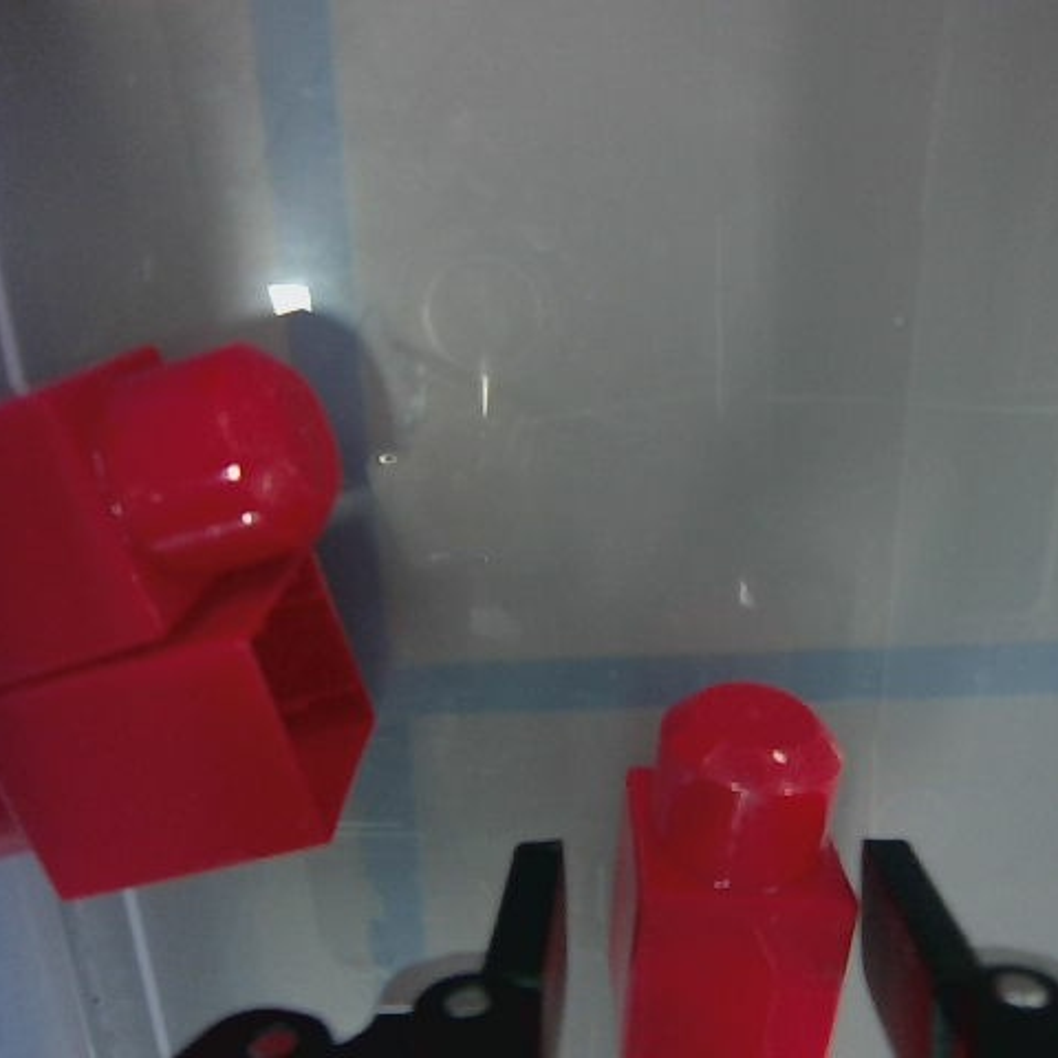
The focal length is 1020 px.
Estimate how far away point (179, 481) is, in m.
0.119
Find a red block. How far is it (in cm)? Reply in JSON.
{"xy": [148, 710], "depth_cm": 12.4}
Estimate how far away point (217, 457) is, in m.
0.119
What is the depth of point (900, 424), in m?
0.157
